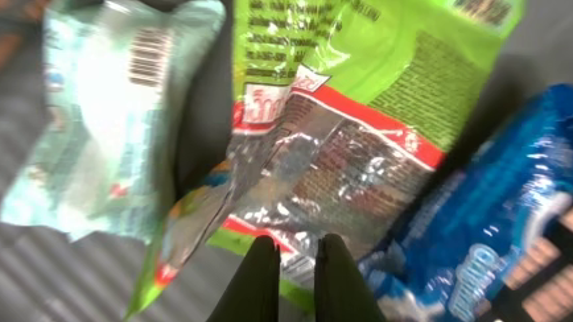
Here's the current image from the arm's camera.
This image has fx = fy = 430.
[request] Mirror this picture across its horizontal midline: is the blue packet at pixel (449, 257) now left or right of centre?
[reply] right
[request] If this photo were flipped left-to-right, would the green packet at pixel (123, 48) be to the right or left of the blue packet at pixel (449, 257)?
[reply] right
